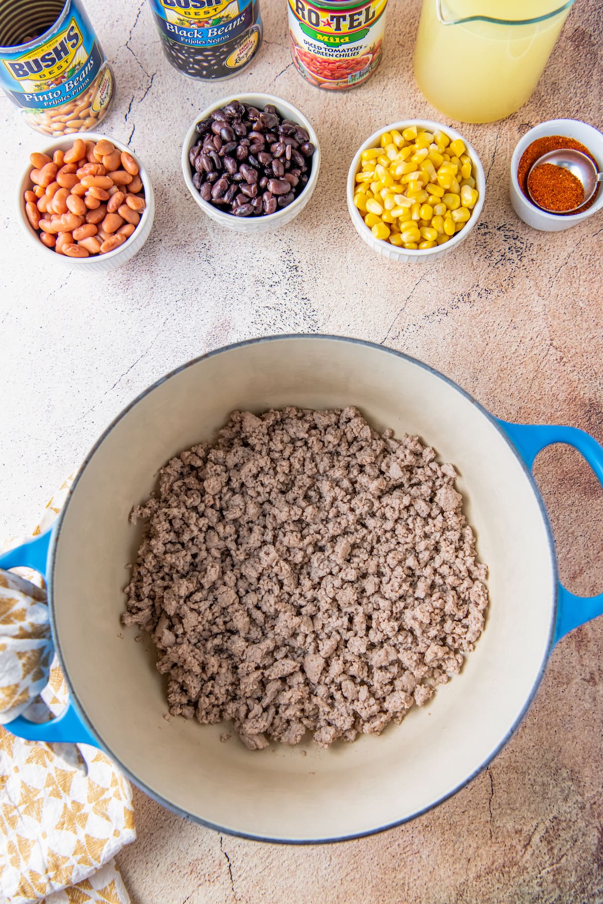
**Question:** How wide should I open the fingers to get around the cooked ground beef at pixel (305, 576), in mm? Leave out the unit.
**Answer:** 212

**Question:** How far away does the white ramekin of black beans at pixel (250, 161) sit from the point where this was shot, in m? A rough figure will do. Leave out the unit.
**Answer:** 0.54

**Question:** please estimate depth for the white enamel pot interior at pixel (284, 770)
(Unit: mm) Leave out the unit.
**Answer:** 512

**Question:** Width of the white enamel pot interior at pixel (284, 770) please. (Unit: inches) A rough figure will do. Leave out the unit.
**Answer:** 11

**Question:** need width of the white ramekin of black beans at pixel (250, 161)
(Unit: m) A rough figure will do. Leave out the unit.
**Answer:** 0.09

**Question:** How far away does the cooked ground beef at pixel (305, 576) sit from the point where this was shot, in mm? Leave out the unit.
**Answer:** 519

